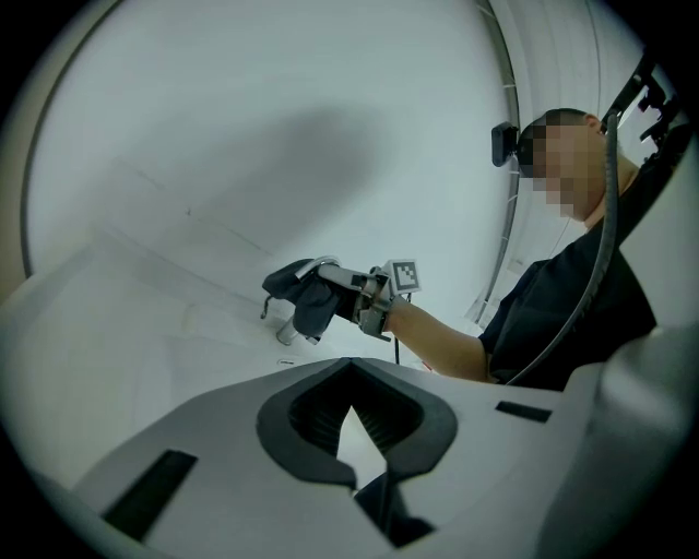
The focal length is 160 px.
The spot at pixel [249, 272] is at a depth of 35 centimetres.
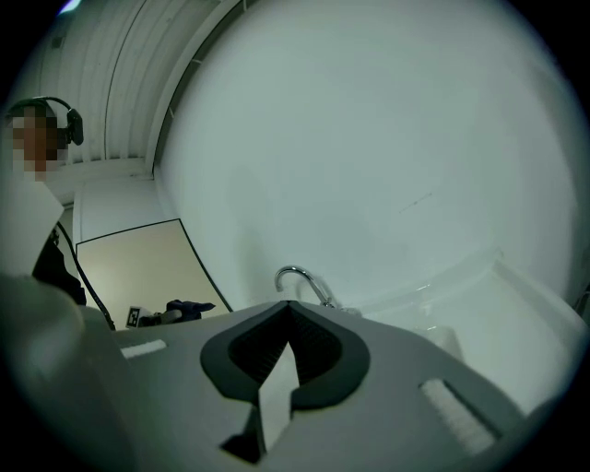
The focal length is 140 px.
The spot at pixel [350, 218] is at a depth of 37 centimetres.
